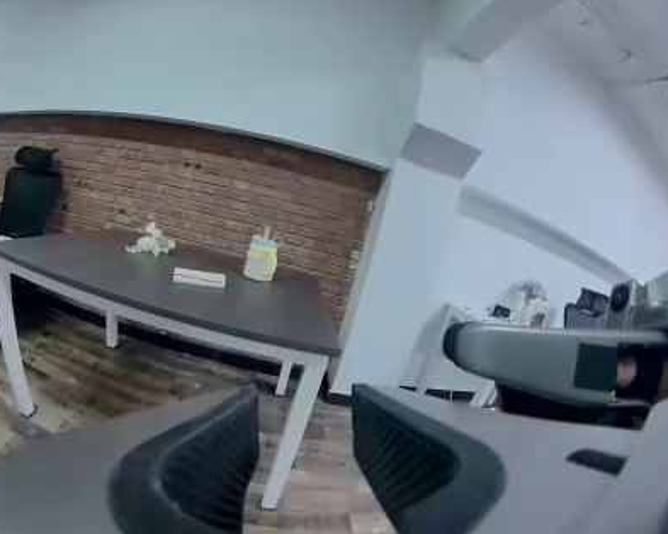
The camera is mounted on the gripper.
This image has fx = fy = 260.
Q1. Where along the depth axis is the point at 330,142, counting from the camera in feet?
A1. 4.2 ft

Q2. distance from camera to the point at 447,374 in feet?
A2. 5.8 ft

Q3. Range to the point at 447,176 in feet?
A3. 4.4 ft

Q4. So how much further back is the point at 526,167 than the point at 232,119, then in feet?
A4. 1.0 ft

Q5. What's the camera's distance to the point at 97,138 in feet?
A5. 3.7 ft

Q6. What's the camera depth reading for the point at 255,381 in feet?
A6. 4.8 ft

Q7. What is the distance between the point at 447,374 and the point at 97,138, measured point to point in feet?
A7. 9.5 ft

